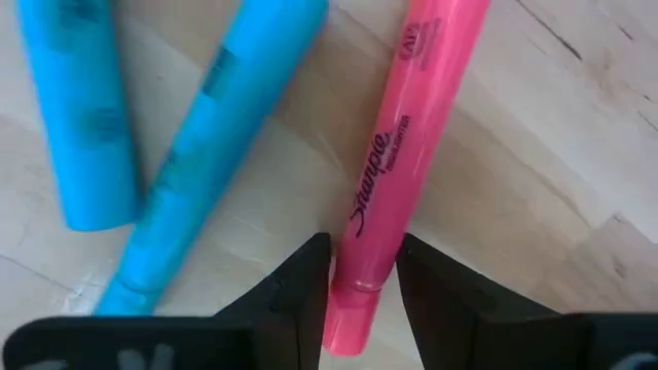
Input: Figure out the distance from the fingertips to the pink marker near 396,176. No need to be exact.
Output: about 0.03 m
